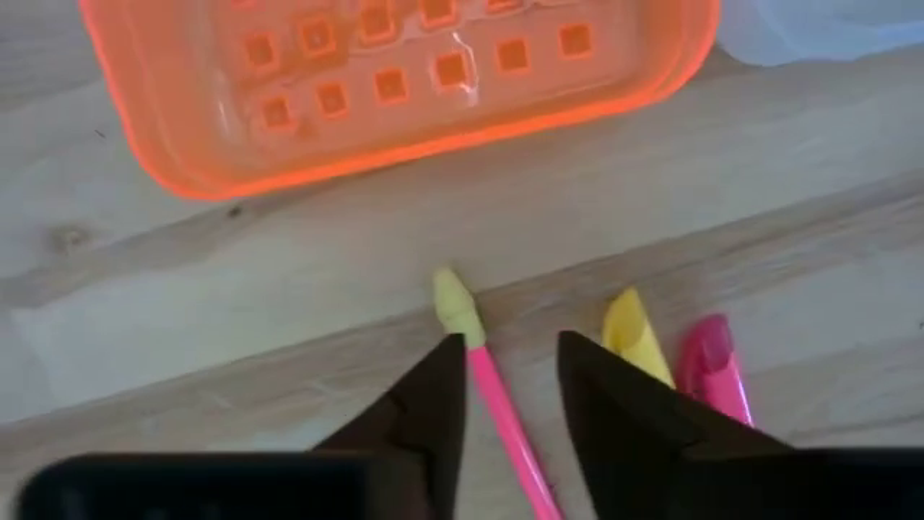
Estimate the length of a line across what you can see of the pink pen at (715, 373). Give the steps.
Real span: about 1.6 cm
Edges: (679, 382), (738, 368)
Apparent span = sqrt((738 - 679)^2 + (382 - 368)^2) = 61 px
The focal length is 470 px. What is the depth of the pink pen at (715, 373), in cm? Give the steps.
Depth = focal length * real span / apparent span = 470 * 1.6 / 61 = 12.3 cm
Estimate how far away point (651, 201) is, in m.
0.13
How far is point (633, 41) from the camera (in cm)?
11.8
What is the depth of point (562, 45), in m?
0.12
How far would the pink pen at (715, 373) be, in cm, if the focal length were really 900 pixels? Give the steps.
Depth = focal length * real span / apparent span = 900 * 1.6 / 61 = 23.6 cm
